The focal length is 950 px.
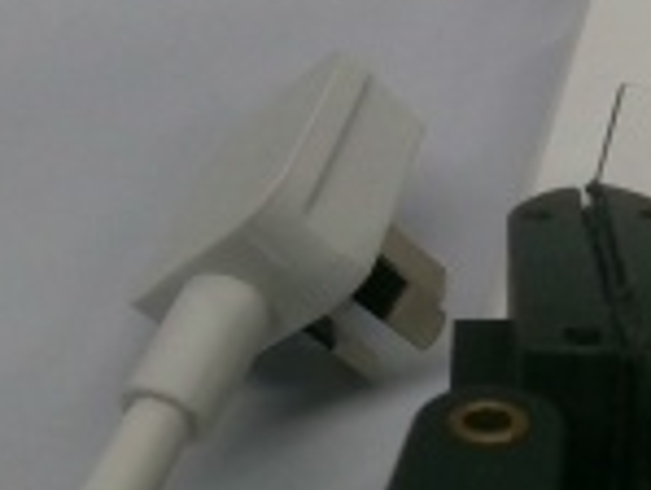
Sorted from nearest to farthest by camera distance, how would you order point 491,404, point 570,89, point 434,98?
point 491,404, point 570,89, point 434,98

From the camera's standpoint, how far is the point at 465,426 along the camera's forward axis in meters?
0.072

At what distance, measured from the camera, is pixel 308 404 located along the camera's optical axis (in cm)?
14.0

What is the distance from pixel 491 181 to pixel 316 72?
0.130ft

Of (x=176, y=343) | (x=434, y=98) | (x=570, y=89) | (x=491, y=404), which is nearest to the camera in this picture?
(x=491, y=404)

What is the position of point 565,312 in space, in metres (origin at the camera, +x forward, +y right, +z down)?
(0.082, 0.021, 0.006)

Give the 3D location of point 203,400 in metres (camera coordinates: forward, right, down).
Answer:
(0.109, -0.013, 0.017)

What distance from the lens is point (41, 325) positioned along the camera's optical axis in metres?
0.150

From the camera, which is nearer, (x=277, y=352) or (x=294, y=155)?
(x=294, y=155)

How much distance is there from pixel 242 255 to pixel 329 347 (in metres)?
0.027

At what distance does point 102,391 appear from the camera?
0.472 ft

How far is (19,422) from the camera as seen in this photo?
0.468ft

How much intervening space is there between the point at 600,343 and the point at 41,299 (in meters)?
0.098

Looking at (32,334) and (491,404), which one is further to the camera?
(32,334)

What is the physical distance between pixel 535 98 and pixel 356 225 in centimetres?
6.2

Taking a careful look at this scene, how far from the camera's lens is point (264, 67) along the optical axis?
17.0 centimetres

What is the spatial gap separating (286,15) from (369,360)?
2.85 inches

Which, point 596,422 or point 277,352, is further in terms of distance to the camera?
point 277,352

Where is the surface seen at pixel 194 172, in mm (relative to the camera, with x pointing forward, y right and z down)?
(161, -21, -12)

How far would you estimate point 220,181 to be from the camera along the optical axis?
0.439 feet

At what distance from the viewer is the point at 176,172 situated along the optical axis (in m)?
0.161

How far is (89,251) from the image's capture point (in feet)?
0.509

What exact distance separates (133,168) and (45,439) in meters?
0.045
